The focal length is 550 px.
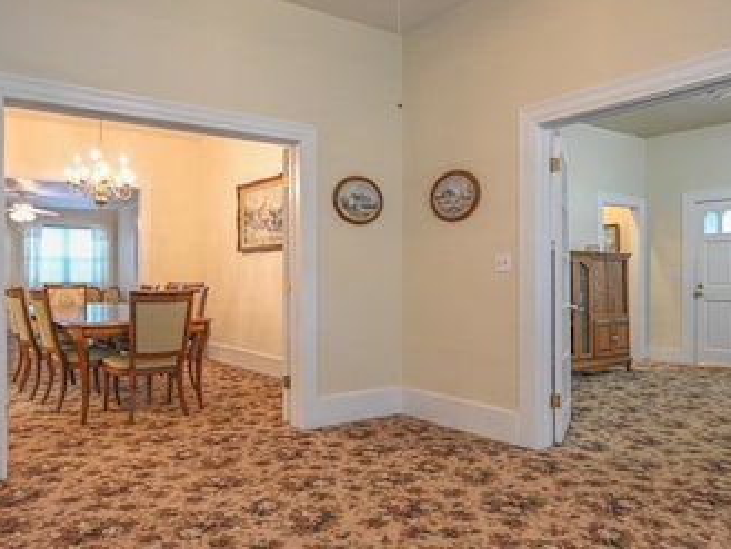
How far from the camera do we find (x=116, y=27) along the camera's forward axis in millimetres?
3057

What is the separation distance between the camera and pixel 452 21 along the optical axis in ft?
13.4

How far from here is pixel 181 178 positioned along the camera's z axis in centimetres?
699

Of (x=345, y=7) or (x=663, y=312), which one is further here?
(x=663, y=312)

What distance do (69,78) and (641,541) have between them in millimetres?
3501

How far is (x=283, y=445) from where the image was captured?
3.35 m

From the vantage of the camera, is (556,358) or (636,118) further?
(636,118)

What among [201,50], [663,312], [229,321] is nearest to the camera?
[201,50]

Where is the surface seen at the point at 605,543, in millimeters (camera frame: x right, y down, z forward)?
(921, 1078, 2287)

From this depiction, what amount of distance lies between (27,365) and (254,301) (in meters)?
2.43

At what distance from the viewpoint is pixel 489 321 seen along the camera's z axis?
3773 mm

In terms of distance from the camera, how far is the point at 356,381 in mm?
4058

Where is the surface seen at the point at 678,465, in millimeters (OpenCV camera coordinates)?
(1716, 1099, 3358)

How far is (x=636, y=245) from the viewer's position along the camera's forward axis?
8063 mm

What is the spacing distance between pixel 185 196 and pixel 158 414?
12.4 feet

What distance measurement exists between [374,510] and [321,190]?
2259 millimetres

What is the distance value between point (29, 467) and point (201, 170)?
16.4ft

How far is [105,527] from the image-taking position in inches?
82.5

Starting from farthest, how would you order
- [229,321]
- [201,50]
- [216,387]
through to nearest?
[229,321], [216,387], [201,50]

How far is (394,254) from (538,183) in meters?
1.16

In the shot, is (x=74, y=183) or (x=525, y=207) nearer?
(x=525, y=207)

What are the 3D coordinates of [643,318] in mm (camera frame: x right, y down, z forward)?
(3563, 641, 7974)

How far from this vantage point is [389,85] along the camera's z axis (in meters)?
4.36
